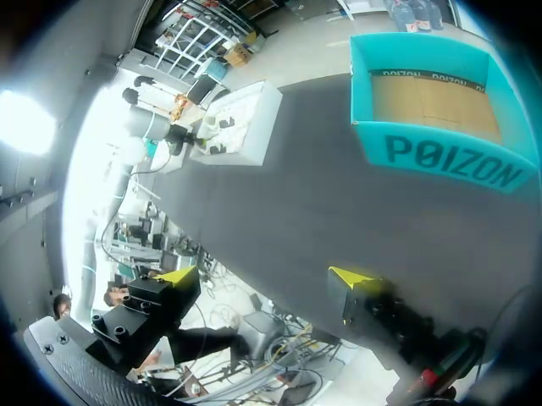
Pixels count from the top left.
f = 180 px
### Depth to the surface at (162, 231), please. Use a full sentence.
The surface at (162, 231) is at a depth of 2.992 m.

### Is the surface at (178, 285) nearer the camera than the surface at (402, 252), or is it the reverse? Use a full sentence.
Out of the surface at (178, 285) and the surface at (402, 252), closest to the camera is the surface at (178, 285).

### The surface at (341, 219) — depth? Use a full sentence.
The surface at (341, 219) appears at a camera distance of 0.367 m.

### Does the surface at (241, 336) appear deeper in the image than the surface at (234, 271)?
Yes

### Depth estimate for the surface at (148, 170), please. Use a full sentence.
Along the camera's viewing axis, the surface at (148, 170) is 1.939 m out.

### Give me the direct distance from the surface at (241, 336) to the surface at (341, 219). Use a full sentence.
Taking depth into account, the surface at (241, 336) and the surface at (341, 219) are 1.160 m apart.

